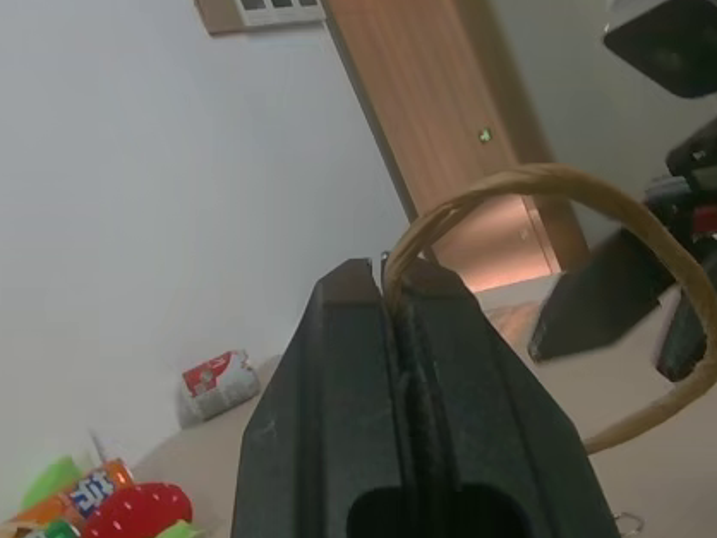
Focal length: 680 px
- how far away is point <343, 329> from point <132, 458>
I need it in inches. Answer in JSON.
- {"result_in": 30.3}
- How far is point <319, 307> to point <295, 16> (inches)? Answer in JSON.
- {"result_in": 46.3}
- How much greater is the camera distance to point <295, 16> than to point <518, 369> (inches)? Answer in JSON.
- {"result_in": 42.9}
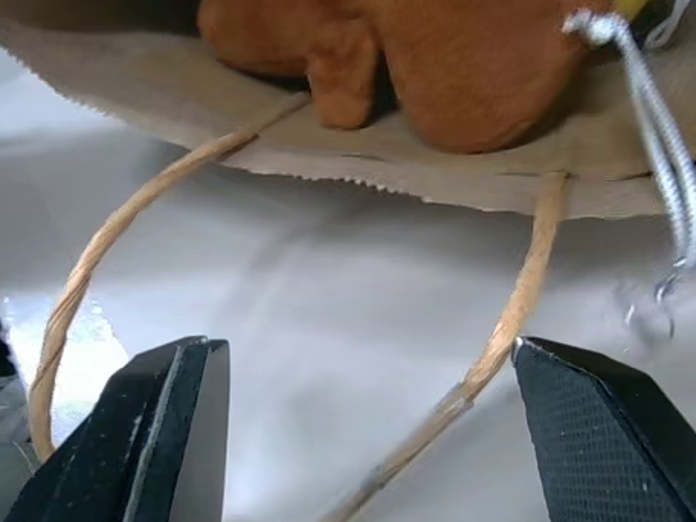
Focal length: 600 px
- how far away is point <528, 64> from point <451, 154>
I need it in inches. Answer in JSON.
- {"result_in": 1.1}
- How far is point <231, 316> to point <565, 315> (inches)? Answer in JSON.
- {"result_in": 3.4}
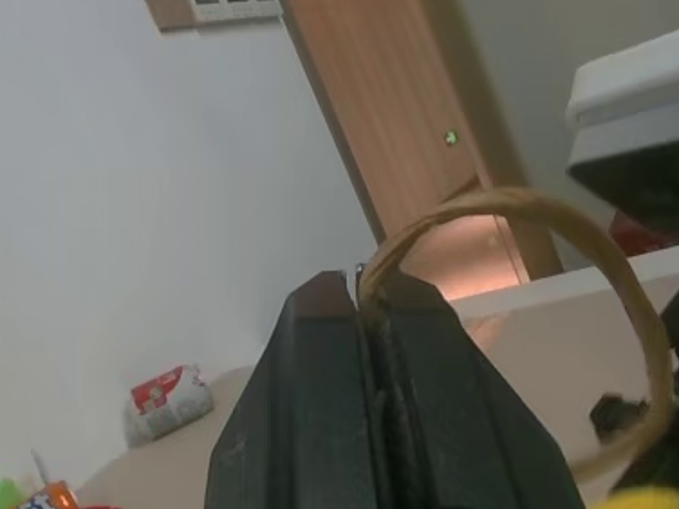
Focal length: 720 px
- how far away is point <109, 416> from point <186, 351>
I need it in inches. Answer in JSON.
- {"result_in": 5.4}
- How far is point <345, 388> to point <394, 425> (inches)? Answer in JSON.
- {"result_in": 0.2}
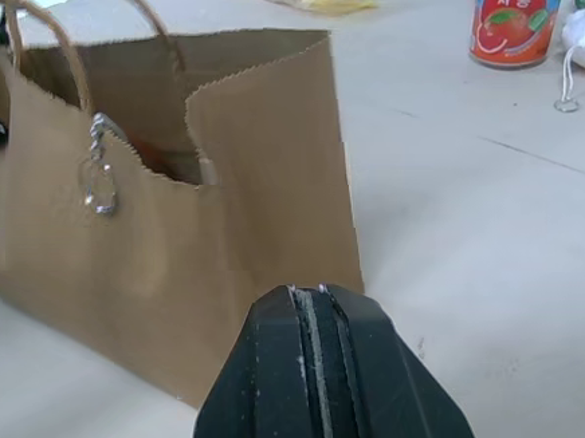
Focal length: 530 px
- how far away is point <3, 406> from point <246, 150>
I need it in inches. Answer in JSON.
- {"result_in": 7.3}
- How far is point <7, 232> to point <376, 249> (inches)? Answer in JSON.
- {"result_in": 7.8}
